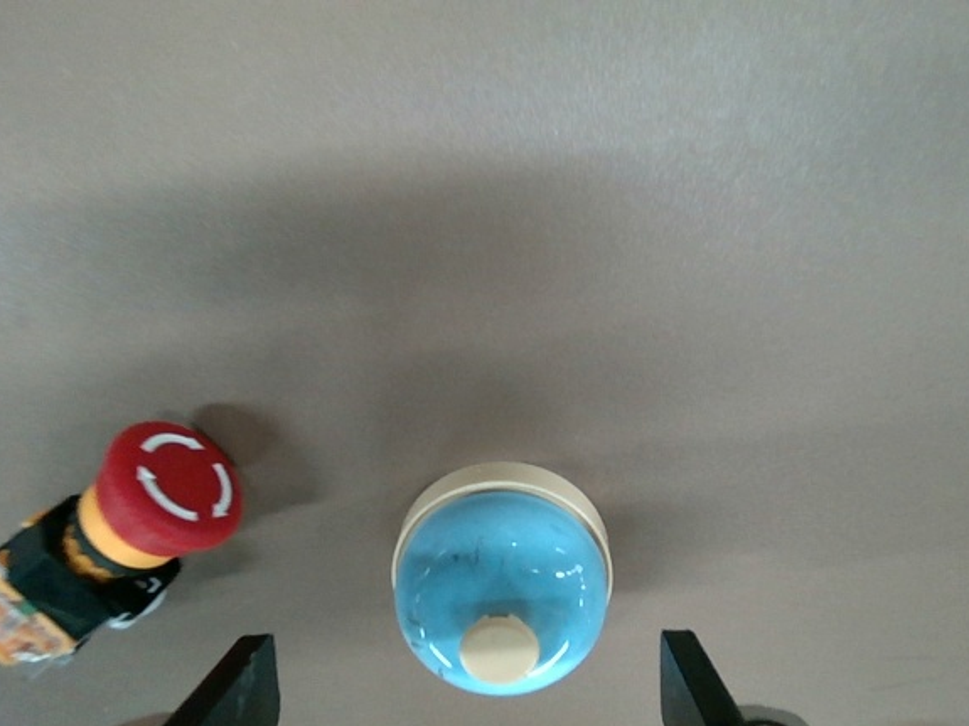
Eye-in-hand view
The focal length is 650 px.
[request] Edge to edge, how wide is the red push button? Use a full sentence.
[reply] The physical width of the red push button comes out to 3 cm.
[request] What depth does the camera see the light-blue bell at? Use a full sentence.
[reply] The light-blue bell lies at roughly 16 cm from the camera.
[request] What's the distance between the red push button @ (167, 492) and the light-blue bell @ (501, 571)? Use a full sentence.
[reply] The segment joining the red push button @ (167, 492) and the light-blue bell @ (501, 571) has a length of 9 cm.
